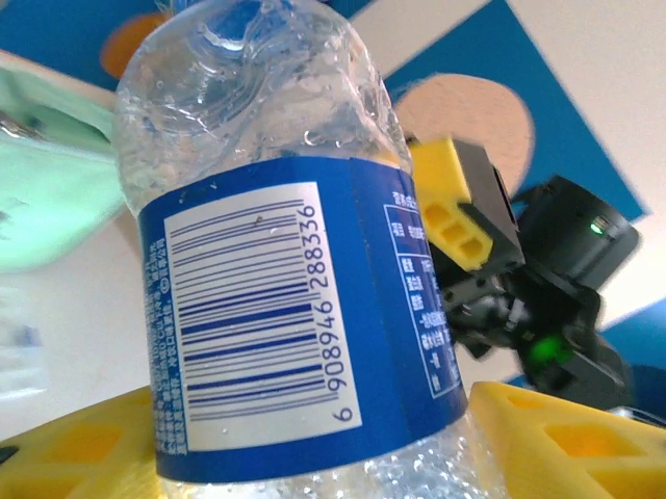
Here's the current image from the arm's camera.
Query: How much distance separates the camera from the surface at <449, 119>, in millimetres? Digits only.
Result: 660
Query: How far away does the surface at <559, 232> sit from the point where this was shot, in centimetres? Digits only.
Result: 25.4
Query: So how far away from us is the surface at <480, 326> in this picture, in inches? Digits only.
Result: 9.8
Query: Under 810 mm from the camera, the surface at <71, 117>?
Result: Yes.
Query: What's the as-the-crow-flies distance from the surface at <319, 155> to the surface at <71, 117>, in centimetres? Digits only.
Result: 40.1
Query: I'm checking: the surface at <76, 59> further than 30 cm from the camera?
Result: Yes.
